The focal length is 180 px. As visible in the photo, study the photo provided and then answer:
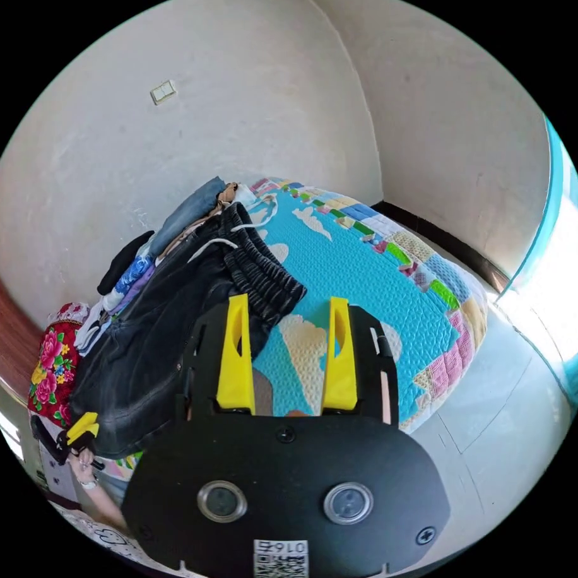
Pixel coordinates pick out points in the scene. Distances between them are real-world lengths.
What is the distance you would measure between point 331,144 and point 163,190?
1.252 metres

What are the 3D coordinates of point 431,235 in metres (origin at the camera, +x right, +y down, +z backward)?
(1.299, -0.502, -1.263)

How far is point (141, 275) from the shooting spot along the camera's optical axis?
0.714 m

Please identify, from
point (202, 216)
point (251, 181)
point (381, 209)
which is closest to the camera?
point (202, 216)

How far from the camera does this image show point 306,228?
0.427 meters

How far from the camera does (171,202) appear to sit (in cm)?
96.1

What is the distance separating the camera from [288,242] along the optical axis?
0.416m

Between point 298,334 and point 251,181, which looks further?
point 251,181

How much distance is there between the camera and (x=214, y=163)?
92.6 centimetres

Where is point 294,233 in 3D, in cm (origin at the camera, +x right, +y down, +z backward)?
(1.3, -13.8, -43.2)

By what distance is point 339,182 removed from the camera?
132.7 centimetres

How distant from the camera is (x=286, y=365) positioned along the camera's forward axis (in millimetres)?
225

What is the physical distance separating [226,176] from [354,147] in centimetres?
106.6

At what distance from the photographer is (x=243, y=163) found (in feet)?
3.275

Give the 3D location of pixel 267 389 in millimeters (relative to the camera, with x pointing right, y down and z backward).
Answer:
(-28, 132, -211)

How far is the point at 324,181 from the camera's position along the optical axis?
1282 mm

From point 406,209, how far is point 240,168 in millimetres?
1513

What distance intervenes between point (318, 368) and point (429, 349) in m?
0.146

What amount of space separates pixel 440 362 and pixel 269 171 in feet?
4.426

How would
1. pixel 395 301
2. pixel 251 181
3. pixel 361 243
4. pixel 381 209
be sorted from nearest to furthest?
1. pixel 395 301
2. pixel 361 243
3. pixel 251 181
4. pixel 381 209

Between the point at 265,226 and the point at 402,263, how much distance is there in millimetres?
406

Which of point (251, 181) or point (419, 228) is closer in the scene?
point (251, 181)

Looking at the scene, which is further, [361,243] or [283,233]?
[283,233]
